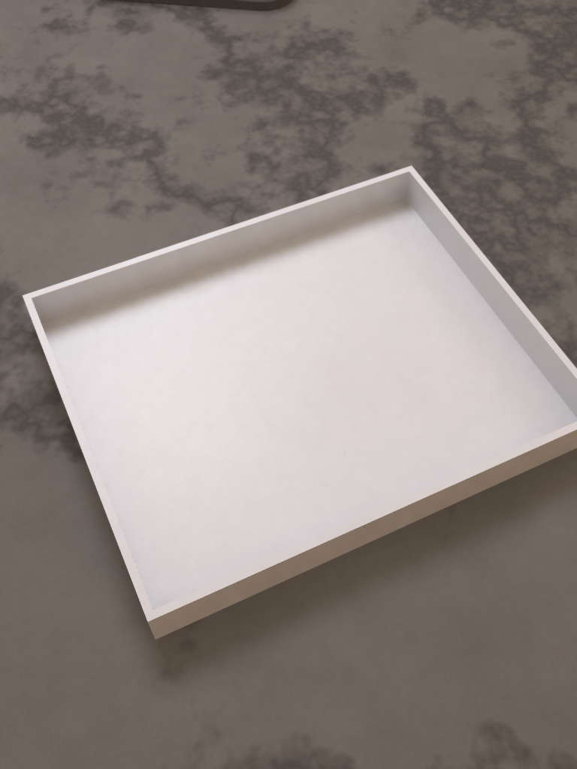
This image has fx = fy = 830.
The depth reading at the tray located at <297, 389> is 40 cm.
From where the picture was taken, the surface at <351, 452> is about 39 cm away.
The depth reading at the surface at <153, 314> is 43 cm.
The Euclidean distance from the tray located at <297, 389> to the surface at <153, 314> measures 9 cm.
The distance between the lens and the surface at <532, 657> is 34 cm.
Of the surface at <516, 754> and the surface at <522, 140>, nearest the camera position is the surface at <516, 754>.
